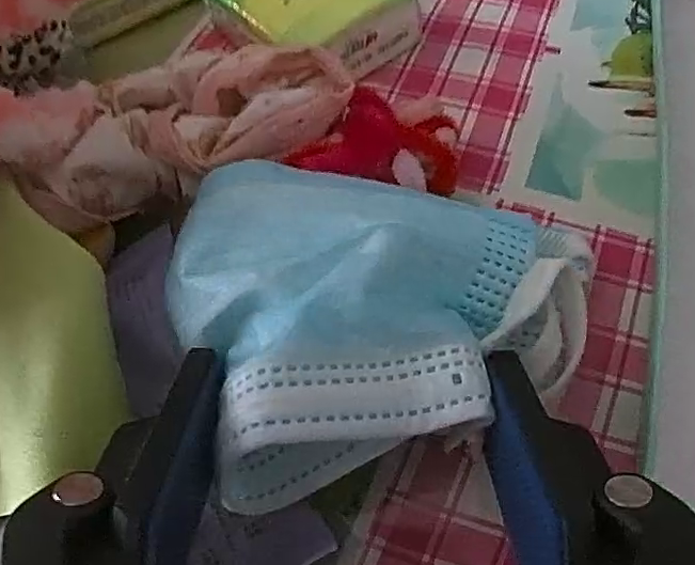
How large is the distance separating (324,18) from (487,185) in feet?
0.227

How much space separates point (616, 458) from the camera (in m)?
0.137

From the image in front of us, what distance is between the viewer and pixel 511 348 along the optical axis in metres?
0.123

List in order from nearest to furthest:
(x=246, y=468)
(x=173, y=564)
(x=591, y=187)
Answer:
(x=173, y=564), (x=246, y=468), (x=591, y=187)

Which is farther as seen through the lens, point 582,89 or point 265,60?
point 582,89

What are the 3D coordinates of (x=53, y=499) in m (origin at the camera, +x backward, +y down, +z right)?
(-0.077, 0.030, -0.038)

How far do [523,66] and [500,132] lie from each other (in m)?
0.029

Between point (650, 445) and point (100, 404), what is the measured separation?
10.7 centimetres

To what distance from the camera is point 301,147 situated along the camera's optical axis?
0.157m

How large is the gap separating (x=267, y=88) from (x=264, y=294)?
66 millimetres

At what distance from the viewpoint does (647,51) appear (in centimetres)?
18.9

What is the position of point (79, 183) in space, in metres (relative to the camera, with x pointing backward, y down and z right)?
(-0.155, -0.024, -0.068)

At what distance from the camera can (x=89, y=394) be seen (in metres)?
0.119

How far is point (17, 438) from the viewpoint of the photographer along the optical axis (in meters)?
0.117

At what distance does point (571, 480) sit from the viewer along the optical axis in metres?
0.086

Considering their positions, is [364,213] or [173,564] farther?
[364,213]

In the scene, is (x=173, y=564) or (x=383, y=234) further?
(x=383, y=234)

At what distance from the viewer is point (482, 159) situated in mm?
179

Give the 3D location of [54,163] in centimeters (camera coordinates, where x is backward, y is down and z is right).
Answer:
(-15.2, -2.8, -7.4)

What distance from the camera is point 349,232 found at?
12.3 cm

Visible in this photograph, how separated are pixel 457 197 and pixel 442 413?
3.19 inches

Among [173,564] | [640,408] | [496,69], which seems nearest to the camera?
[173,564]

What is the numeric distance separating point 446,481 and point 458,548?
1.6cm
